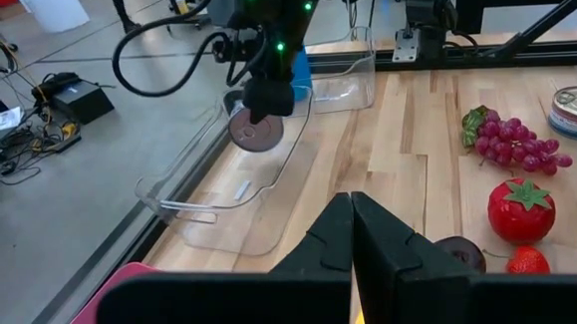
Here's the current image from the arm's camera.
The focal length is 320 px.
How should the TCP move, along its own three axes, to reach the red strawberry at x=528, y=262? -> Right 192mm / down 157mm / forward 160mm
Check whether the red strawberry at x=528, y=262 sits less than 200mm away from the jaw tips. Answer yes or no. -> No
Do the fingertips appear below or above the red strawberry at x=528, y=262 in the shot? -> Above
